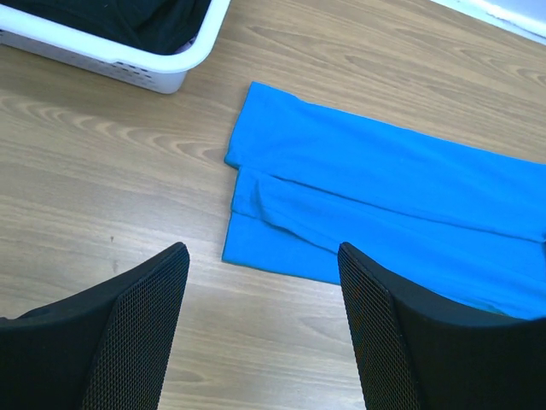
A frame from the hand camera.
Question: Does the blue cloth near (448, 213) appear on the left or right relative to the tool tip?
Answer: right

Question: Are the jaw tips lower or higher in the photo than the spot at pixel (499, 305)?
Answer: higher

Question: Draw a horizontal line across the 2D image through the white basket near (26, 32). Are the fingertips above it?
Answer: no

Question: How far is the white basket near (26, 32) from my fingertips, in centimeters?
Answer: 23.2

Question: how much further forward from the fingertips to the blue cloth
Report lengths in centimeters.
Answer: 16.0

